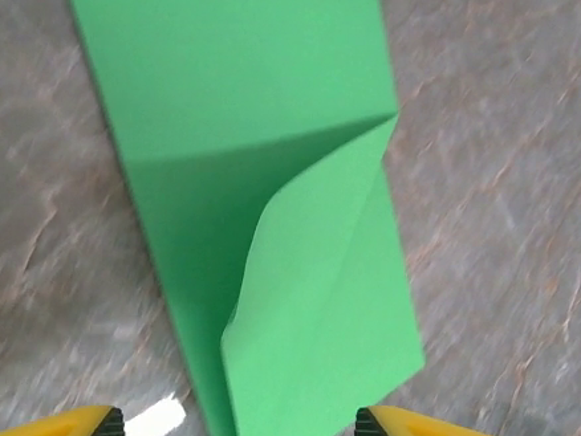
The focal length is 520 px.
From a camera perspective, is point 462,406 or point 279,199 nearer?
point 279,199

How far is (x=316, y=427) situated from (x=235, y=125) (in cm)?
10.1

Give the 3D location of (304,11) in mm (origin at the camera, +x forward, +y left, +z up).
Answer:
(168, -4, 65)

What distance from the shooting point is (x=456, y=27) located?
0.22 m

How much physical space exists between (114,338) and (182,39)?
8.1 cm

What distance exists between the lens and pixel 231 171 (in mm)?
149

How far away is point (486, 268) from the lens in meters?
0.23

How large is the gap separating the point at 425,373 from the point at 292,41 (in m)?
0.13

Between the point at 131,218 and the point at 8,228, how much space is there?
30 millimetres

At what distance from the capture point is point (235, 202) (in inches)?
5.91

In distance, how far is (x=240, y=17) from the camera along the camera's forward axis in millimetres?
152

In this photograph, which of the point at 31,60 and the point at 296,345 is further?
the point at 296,345

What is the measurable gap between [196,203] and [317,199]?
3.7 cm

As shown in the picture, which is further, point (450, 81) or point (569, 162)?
point (569, 162)

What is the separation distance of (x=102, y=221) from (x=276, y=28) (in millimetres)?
80

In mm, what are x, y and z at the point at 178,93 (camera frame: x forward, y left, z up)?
(139, 30, 33)

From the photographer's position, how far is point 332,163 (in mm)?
162

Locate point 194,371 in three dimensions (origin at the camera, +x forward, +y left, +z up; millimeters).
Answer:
(141, 27, -43)

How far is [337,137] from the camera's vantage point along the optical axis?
17.7cm

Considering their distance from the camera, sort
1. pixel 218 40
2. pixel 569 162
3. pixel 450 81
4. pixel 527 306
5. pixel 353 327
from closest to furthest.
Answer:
pixel 218 40, pixel 353 327, pixel 450 81, pixel 527 306, pixel 569 162

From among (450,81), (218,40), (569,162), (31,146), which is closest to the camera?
(31,146)

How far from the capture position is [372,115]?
7.39 inches

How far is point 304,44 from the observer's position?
0.550 ft
